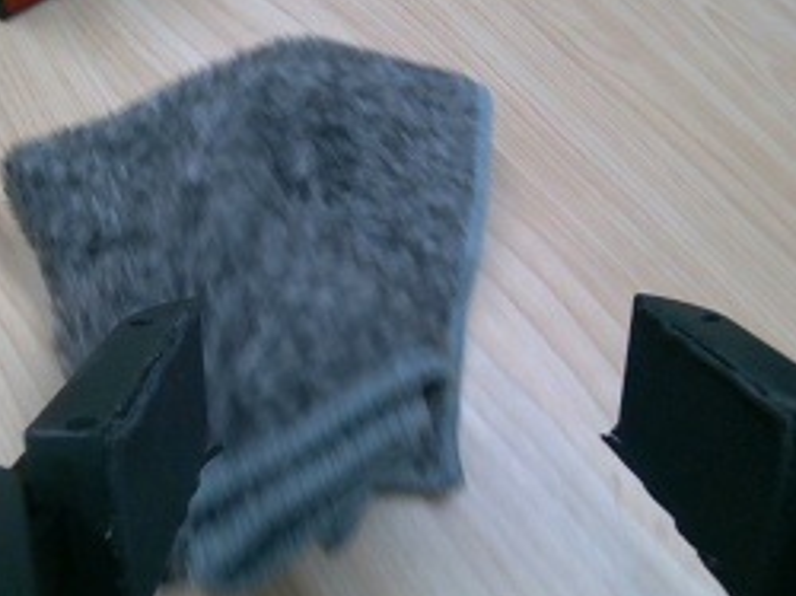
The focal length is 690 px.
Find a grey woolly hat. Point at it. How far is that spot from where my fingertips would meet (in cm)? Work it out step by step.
Where the fingertips would meet: at (409, 346), depth ≈ 11.2 cm
Grey woolly hat: at (272, 247), depth ≈ 16.4 cm
Ahead = object depth - fingertip depth = 16.4 - 11.2 = 5.2 cm
Right of the fingertips ≈ -2.8 cm
Down from the fingertips ≈ -2.0 cm
Distance = √(ahead² + right² + down²) = √(5.2² + (-2.8)² + (-2.0)²) = 6.2 cm
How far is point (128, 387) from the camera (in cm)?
7.5
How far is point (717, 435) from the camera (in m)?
0.079
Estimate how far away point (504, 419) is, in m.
0.190
